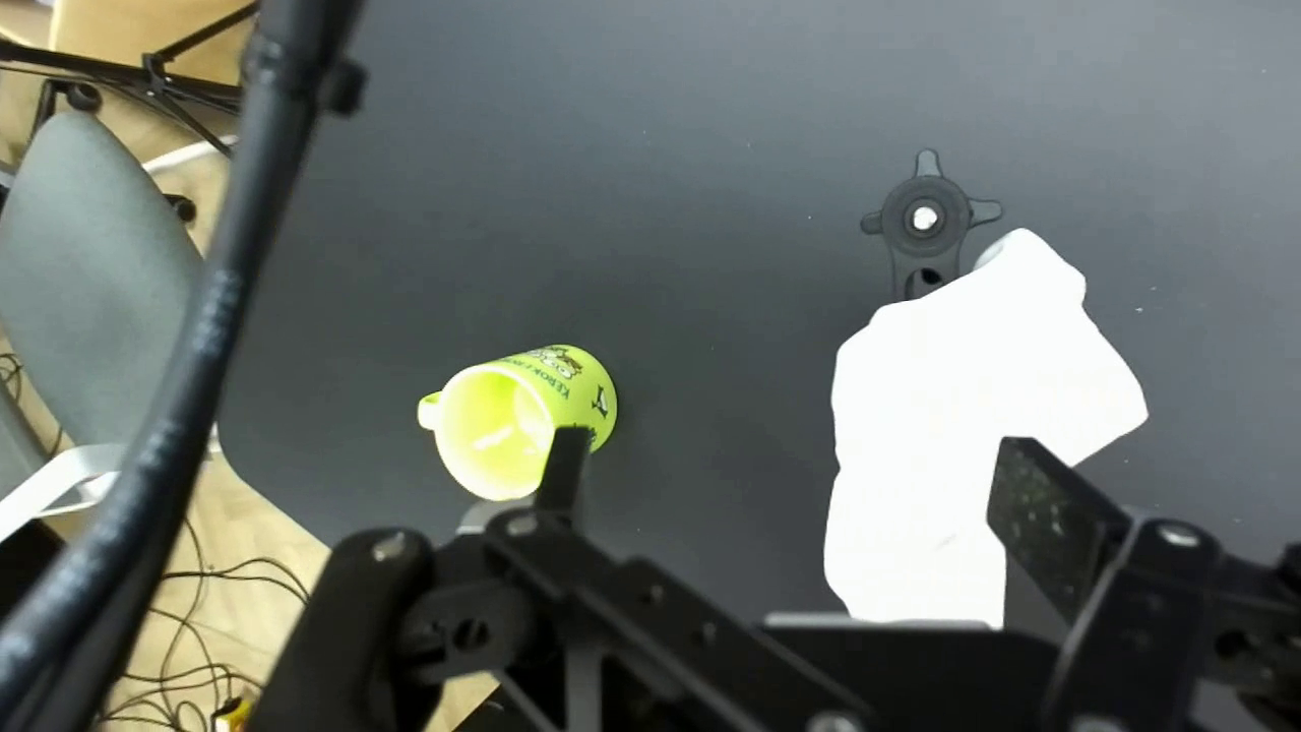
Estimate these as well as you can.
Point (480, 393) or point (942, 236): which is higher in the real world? The one that's higher is point (942, 236).
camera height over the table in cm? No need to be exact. The camera is 47 cm above the table.
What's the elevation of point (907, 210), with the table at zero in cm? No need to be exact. Measured up from the table, point (907, 210) is at 24 cm.
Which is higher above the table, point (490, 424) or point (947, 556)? The one that's higher is point (947, 556).
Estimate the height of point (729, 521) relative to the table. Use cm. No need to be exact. Measured up from the table, point (729, 521) is at 0 cm.
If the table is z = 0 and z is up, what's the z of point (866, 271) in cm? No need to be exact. Measured up from the table, point (866, 271) is at 0 cm.
